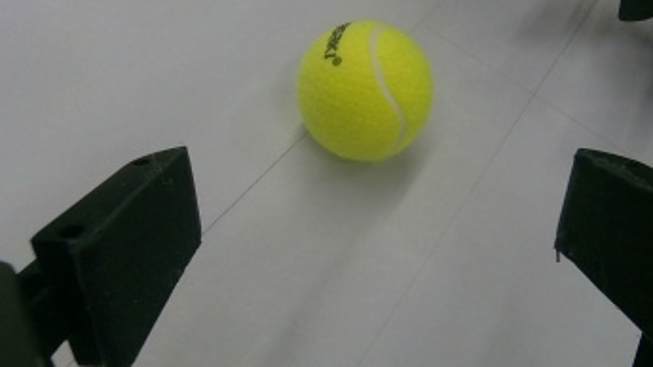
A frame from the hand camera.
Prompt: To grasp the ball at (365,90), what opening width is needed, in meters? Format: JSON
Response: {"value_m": 0.06}

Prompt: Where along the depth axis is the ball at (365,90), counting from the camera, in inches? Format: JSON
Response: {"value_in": 7}

